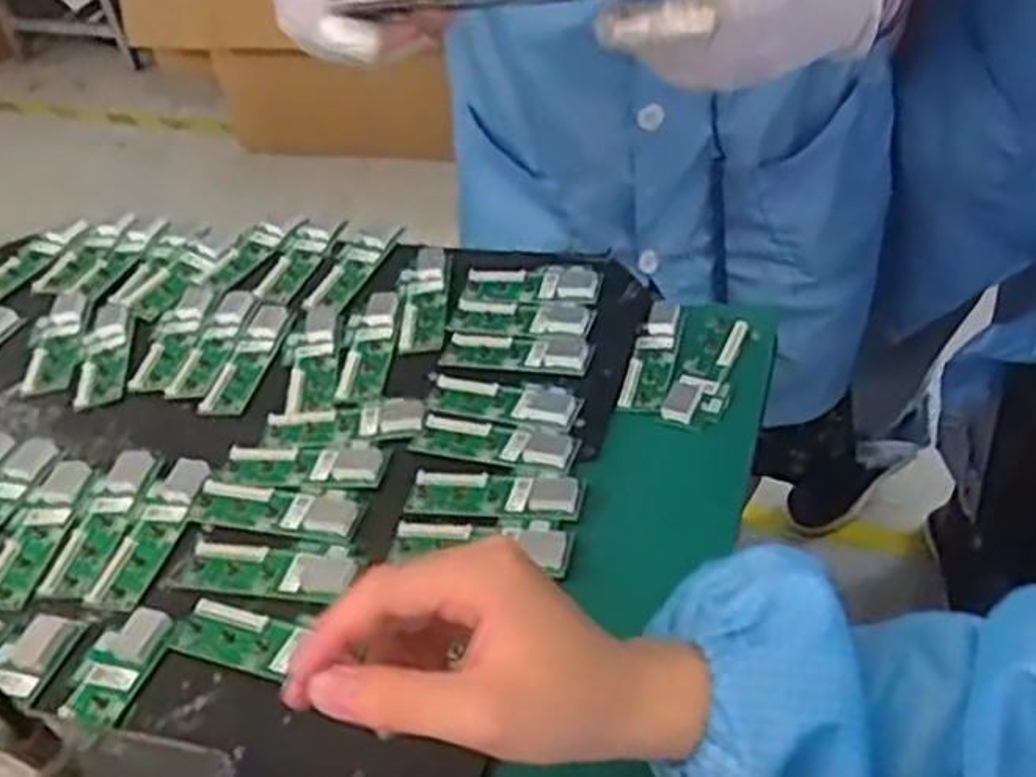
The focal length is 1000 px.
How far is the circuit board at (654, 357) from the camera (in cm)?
66.2
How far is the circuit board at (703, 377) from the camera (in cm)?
64.8
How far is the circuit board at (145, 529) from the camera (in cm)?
56.6
